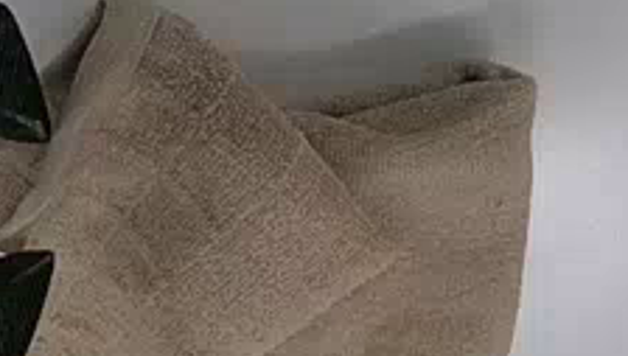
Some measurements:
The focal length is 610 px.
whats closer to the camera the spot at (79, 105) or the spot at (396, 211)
The spot at (79, 105).
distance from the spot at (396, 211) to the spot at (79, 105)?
0.131 metres.
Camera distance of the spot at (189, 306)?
0.221 metres.
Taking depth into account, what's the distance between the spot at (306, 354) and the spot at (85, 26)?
0.174 metres.
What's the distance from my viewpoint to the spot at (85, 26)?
0.207 metres.
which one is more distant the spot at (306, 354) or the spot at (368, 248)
The spot at (306, 354).
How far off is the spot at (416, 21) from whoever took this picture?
0.248 metres.
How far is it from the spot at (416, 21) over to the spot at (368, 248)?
0.095 metres.
